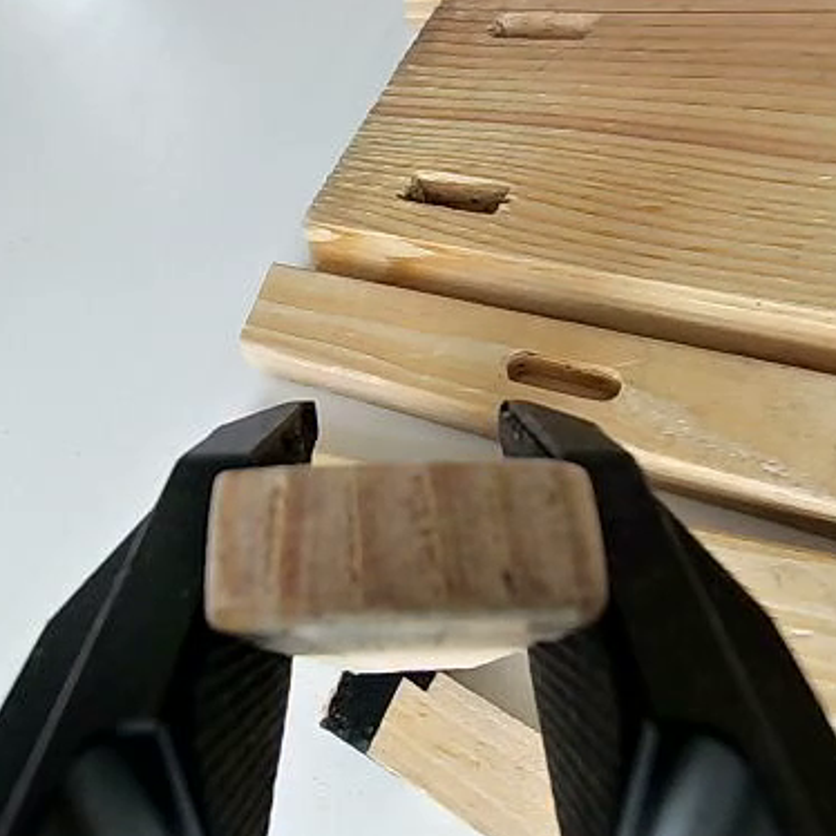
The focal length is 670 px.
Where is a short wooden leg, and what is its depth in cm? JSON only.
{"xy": [407, 555], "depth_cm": 6.0}
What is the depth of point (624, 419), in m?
0.172
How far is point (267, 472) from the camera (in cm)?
6.4
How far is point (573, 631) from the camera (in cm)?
6.3
